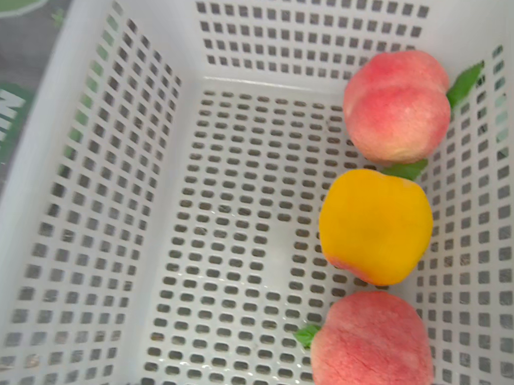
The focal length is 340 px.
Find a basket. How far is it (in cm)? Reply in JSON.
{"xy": [155, 273], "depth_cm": 26.2}
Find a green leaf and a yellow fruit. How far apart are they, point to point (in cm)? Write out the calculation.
Green leaf: pixel (465, 82), depth ≈ 22.3 cm
Yellow fruit: pixel (374, 217), depth ≈ 20.3 cm
Offset across the image ≈ 10.5 cm
Depth offset = 22.3 - 20.3 = 2.0 cm
Distance = √(offset across the image² + depth offset²) = √(10.5² + 2.0²) = 10.7 cm
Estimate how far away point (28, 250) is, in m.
0.173
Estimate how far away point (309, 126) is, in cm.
28.9
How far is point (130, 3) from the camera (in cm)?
22.4
